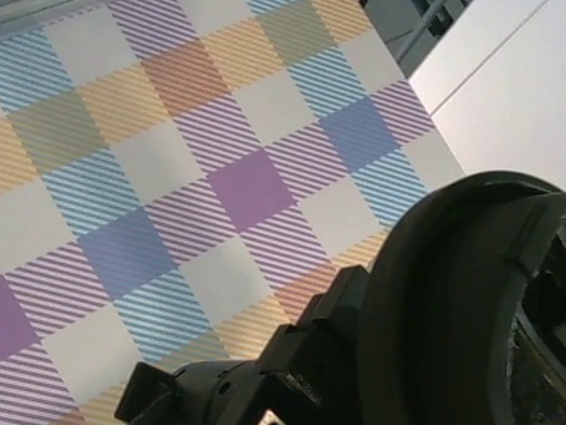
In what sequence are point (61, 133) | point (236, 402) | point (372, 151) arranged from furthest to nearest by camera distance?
point (372, 151), point (61, 133), point (236, 402)

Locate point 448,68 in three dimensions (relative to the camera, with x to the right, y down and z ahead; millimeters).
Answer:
(577, -498, 1988)

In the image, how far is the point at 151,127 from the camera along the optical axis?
2.547 ft

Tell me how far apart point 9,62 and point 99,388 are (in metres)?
0.42

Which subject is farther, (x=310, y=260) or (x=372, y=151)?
(x=372, y=151)

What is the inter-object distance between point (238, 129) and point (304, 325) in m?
0.63

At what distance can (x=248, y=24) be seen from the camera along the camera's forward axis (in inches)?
32.88

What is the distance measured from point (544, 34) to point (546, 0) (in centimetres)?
9.5

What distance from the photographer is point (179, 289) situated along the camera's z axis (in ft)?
2.39

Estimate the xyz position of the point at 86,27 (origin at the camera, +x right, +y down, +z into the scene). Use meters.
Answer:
(-0.254, -0.240, 0.795)

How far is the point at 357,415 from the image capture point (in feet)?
0.58

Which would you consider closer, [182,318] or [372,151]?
[182,318]

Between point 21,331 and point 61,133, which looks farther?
point 61,133

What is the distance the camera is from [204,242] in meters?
0.75

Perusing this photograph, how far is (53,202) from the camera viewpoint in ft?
2.40

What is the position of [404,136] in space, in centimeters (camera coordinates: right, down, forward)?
(17.6, -10.9, 82.7)

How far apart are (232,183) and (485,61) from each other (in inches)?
52.59

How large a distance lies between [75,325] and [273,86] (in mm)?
401

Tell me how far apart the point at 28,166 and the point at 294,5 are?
42.1 cm

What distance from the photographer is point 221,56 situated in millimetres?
817

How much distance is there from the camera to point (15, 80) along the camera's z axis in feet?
2.50

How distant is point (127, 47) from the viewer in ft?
2.62

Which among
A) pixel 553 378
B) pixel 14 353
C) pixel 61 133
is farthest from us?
pixel 61 133
